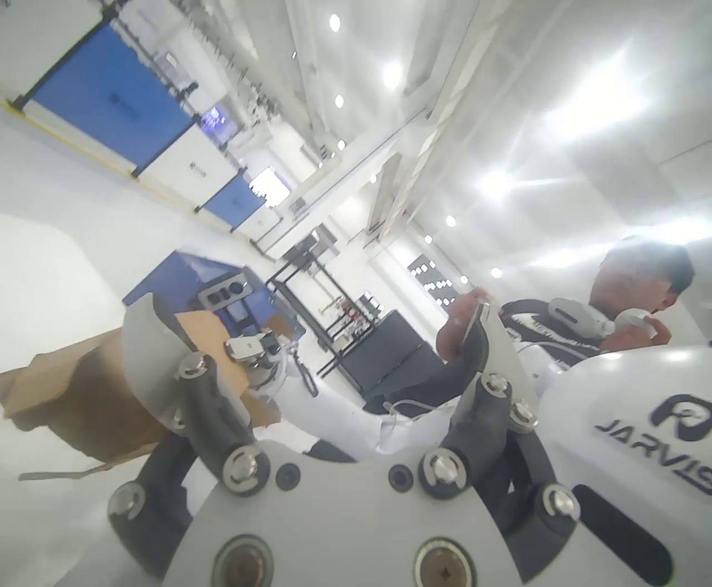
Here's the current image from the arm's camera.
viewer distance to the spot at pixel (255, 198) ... 5011mm
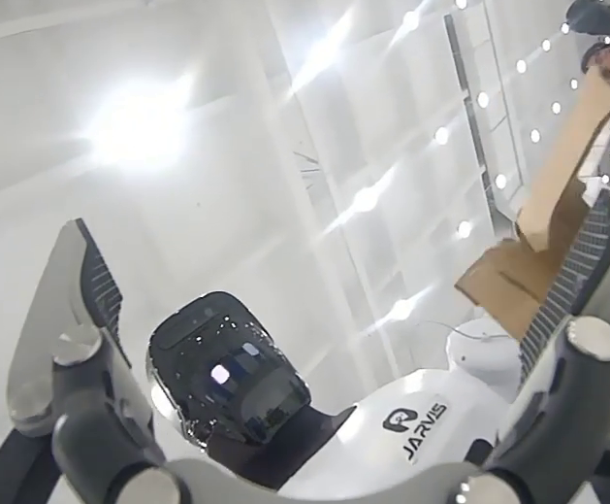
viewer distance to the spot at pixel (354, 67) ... 4506mm
